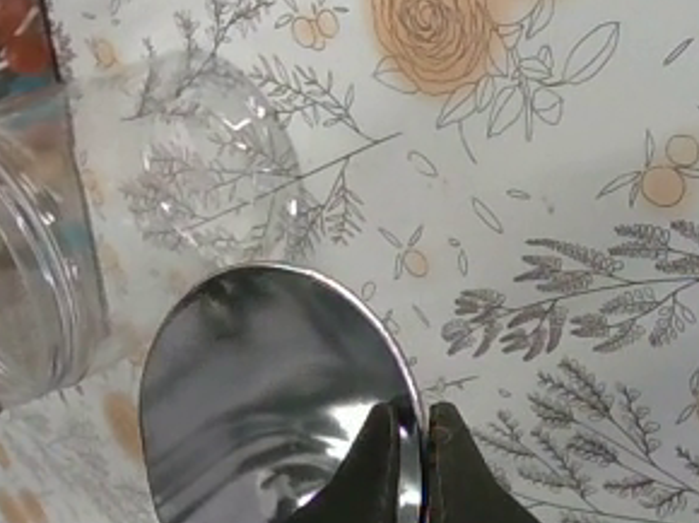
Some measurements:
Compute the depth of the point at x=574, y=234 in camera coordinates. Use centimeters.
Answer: ~25.0 cm
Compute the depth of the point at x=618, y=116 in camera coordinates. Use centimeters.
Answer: ~22.8 cm
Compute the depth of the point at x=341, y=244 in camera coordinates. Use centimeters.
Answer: ~31.4 cm
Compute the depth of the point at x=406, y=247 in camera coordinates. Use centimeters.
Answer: ~29.4 cm
